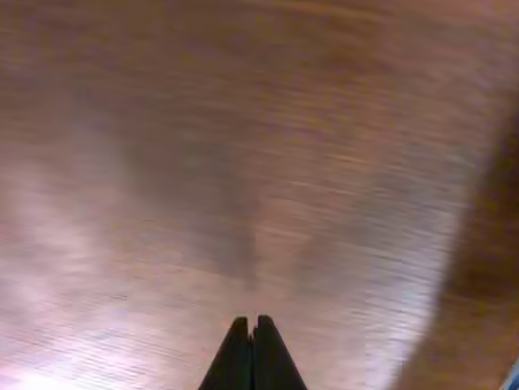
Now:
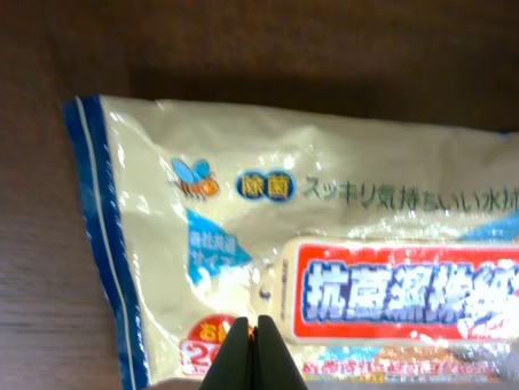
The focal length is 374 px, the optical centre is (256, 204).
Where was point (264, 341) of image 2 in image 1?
on the gripper
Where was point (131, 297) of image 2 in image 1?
out of view
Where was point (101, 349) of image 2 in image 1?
out of view
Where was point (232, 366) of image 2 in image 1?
on the gripper
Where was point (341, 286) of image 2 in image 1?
out of view
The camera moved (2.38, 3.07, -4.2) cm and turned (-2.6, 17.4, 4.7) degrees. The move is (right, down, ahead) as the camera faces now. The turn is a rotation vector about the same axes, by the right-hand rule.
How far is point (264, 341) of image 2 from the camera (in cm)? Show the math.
In image 1: it moves with the camera, so can't triangulate
Depth ≈ 7.9 cm
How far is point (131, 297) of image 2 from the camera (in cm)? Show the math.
In image 1: out of view, so can't triangulate
Depth ≈ 14.9 cm
